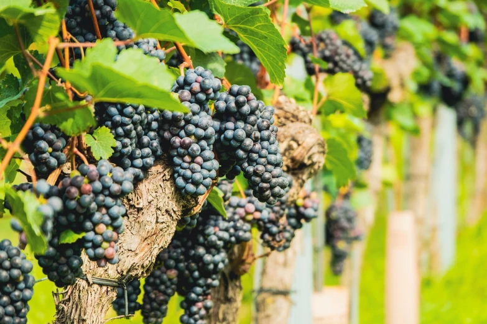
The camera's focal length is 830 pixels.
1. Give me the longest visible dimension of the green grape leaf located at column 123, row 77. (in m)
Roughly 0.146 metres.
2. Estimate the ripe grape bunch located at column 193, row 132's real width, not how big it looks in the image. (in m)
Approximately 0.065 metres.
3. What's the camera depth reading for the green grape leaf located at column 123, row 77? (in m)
That's 0.864 metres.
